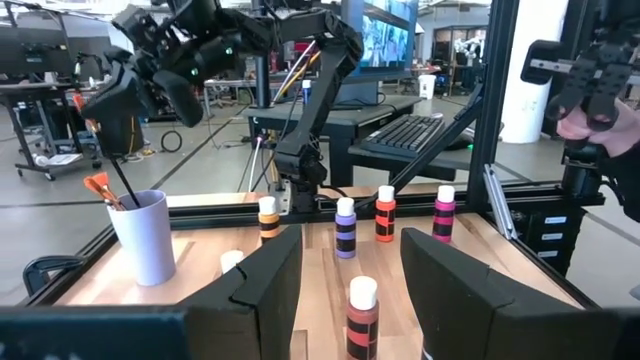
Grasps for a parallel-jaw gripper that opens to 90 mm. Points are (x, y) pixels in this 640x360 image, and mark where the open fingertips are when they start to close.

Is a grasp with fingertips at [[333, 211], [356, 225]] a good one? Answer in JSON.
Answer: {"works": true}

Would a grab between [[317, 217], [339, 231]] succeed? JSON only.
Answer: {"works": false, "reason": "misses"}

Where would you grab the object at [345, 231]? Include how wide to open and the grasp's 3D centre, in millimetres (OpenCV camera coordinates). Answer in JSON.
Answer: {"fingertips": [[327, 214], [363, 221]], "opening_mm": 61, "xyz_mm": [36, 56, 526]}

